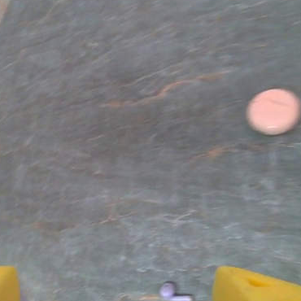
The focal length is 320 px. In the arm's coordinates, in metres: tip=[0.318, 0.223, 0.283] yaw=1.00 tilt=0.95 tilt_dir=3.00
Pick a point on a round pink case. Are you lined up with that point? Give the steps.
Round pink case: pixel (273, 111)
Going straight down, the gripper lands at: (252, 284)
Error right in the image ≈ 0.049 m
Error up in the image ≈ 0.167 m
Image right, in the arm's axes = (cos(yaw), sin(yaw)) = (cos(1.00), sin(1.00)) = (0.540, 0.841)
Image up, in the arm's axes = (-sin(yaw), cos(yaw)) = (-0.841, 0.540)
Move = error right × image right + error up × image up = 0.049 × (0.540, 0.841) + 0.167 × (-0.841, 0.540) = (-0.114, 0.131) m
New position = tip + move = (0.318, 0.223) + (-0.114, 0.131) = (0.204, 0.354) m
Length of the move = √((-0.114)² + 0.131²) = 0.174 m
Lined up (within 0.02 m)? 0.174 ≥ 0.02, so no
